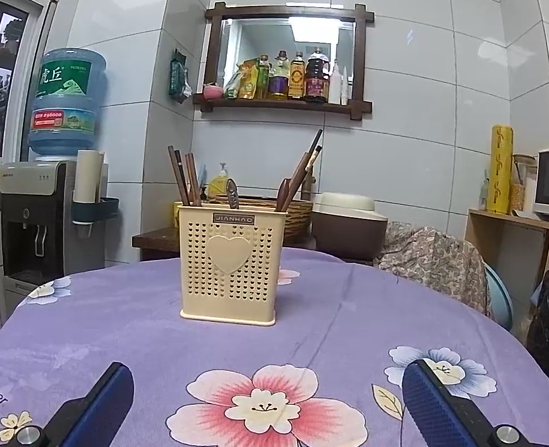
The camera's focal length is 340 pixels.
(1) Find which of the spot at (x=299, y=280) and the spot at (x=86, y=28) lies farther from the camera.
Solution: The spot at (x=86, y=28)
(2) Seen from the camera, which is farther off, the spot at (x=516, y=328) or the spot at (x=476, y=121)?
Solution: The spot at (x=476, y=121)
(3) Please identify which of the spot at (x=390, y=226) and the spot at (x=485, y=97) is nearest the camera.
Solution: The spot at (x=390, y=226)
(4) does the spot at (x=264, y=327) exceed 7 inches in distance from the camera
Solution: Yep
